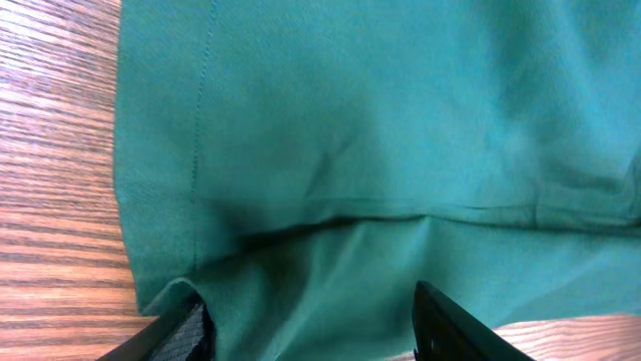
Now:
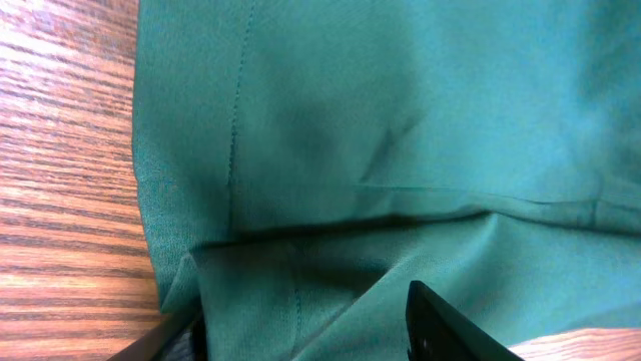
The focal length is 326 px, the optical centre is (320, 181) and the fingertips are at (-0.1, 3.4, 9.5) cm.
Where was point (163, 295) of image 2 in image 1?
[145, 302]
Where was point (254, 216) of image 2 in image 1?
[215, 228]
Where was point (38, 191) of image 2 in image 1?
[35, 215]
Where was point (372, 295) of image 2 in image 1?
[327, 295]
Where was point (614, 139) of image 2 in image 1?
[540, 151]
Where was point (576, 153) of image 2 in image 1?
[506, 164]
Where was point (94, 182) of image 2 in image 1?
[82, 206]
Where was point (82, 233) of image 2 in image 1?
[72, 249]
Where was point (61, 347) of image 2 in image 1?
[52, 353]
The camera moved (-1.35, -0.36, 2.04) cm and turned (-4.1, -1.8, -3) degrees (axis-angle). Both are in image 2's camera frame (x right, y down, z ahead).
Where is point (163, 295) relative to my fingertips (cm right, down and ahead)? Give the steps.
Match in image 1: (145, 302)
Lens distortion: small
Corrected for the turn = (145, 302) rotated by (4.1, 1.8, 3) degrees = (156, 266)
Disparity in y = 266 - 295 = -29 px
Pixels from centre = 266 - 181 = 85 px
Depth = (focal length * move down - pixels from centre * move ahead) / disparity = (326 * (-0.36) - 85 * 2.04) / (-29) = (-117.36 - 173.4) / (-29) = -290.76 / (-29) = 10.0 cm
Right of the camera = (x - centre x) * depth / focal length = (163 - 320) * 10.0 / 326 = -4.8 cm
Down from the camera = (y - centre y) * depth / focal length = (295 - 181) * 10.0 / 326 = 3.5 cm
Offset = (right, down, depth) - fingertips = (-4.8, 3.5, 10.0) - (-0.1, 3.4, 9.5) = (-4.7, 0.1, 0.5) cm
If I closed now, would that point be between the fingertips? maybe
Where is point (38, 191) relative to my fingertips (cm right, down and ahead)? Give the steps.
Match in image 1: (35, 215)
Lens distortion: small, but the shift is too small to rely on once the turn is undone
Depth by eye ≈ 7.6 cm
Right of the camera = (x - centre x) * depth / focal length = (38 - 320) * 7.6 / 326 = -6.6 cm
Down from the camera = (y - centre y) * depth / focal length = (191 - 181) * 7.6 / 326 = 0.2 cm
Offset = (right, down, depth) - fingertips = (-6.6, 0.2, 7.6) - (-0.1, 3.4, 9.5) = (-6.5, -3.2, -1.9) cm
If I closed now, would that point be between the fingertips? no
